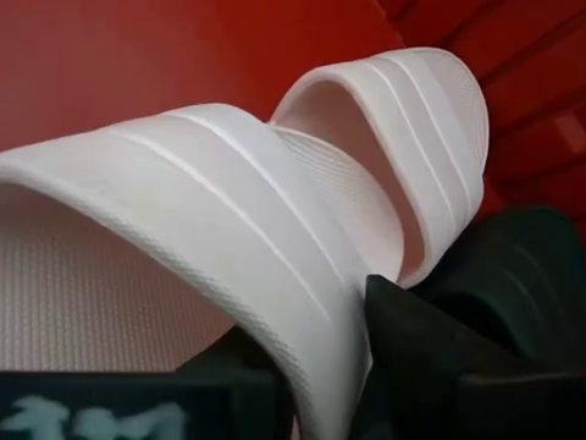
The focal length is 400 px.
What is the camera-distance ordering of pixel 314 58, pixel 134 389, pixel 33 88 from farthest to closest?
pixel 314 58 > pixel 33 88 > pixel 134 389

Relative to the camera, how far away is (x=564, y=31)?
182 millimetres

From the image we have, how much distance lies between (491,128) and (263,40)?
0.463 ft

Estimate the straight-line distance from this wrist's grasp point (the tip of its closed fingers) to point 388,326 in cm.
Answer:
2.7

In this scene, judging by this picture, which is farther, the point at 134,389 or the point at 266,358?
the point at 266,358

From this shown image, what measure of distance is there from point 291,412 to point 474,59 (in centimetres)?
21.5

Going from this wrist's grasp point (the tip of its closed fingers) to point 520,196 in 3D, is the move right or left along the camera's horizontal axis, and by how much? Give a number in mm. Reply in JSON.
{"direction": "right", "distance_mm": 128}

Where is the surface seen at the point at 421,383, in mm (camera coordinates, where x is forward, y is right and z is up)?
(68, 23, -29)

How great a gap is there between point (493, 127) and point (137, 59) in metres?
0.196

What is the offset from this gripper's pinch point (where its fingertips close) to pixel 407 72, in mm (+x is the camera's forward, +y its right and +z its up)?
(57, 37, 81)

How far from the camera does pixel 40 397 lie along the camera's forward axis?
35 millimetres

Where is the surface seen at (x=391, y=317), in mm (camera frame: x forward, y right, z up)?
(82, 21, -20)

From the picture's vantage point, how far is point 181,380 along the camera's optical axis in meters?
0.035

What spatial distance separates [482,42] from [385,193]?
0.413ft

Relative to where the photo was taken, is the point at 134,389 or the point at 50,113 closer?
the point at 134,389

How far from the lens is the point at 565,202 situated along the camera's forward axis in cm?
22.1

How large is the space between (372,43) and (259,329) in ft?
0.700

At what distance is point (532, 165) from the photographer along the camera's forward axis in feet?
0.739

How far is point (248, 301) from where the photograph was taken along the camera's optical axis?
0.240 ft

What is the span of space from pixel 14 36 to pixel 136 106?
5.1 centimetres

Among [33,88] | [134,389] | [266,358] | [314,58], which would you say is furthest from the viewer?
[314,58]

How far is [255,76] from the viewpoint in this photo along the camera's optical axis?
19.7 cm

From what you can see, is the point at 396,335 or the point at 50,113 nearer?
the point at 396,335

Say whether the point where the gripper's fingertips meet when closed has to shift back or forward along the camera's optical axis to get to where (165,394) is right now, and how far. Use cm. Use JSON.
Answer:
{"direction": "back", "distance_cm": 7.4}

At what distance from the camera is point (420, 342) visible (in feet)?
0.224

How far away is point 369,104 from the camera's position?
14.0 cm

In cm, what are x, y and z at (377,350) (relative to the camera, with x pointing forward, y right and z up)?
(9.3, 2.0, -3.1)
